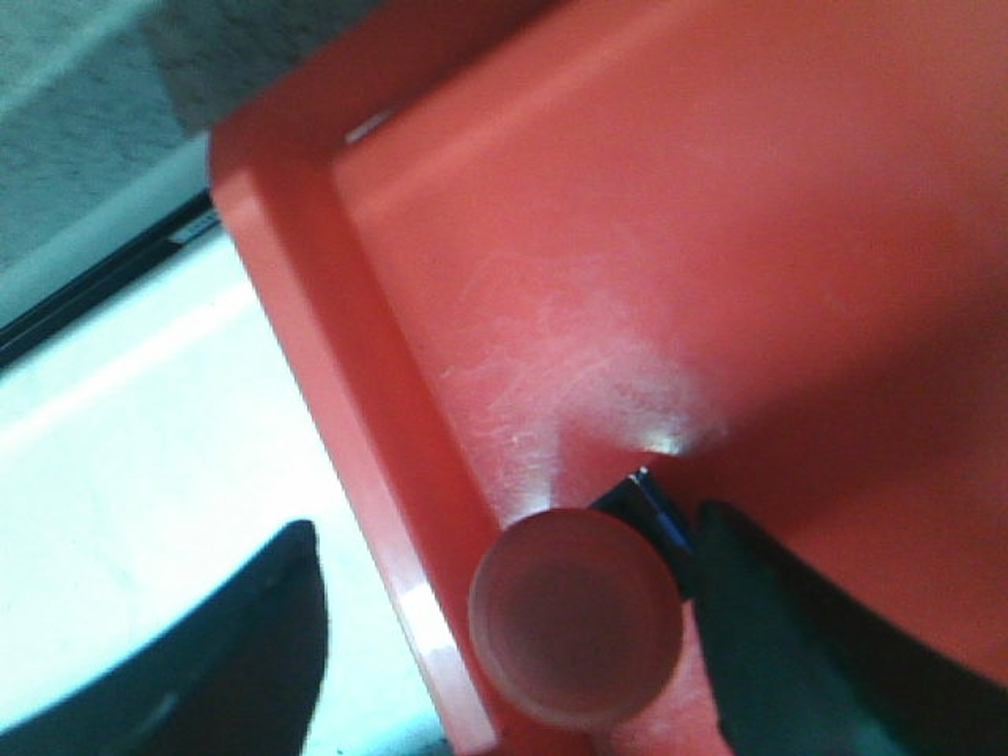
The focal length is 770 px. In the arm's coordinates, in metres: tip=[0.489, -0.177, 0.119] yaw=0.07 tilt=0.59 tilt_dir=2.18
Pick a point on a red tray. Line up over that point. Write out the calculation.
Red tray: pixel (687, 240)
Spot straight below the gripper: (524, 566)
Gap right in the picture ≈ 0.022 m
Gap up in the picture ≈ 0.070 m
Picture right, in the arm's axes = (cos(yaw), sin(yaw)) = (cos(0.07), sin(0.07)) = (0.998, 0.070)
Picture up, in the arm's axes = (-sin(yaw), cos(yaw)) = (-0.070, 0.998)
Move = gap right · picture right + gap up · picture up = 0.022 · (0.998, 0.070) + 0.070 · (-0.070, 0.998) = (0.017, 0.071) m
New position = tip + move = (0.489, -0.177) + (0.017, 0.071) = (0.506, -0.106) m
Distance to move = √(0.017² + 0.071²) = 0.073 m
Lined up before moving (within 0.02 m)? 0.073 ≥ 0.02, so no
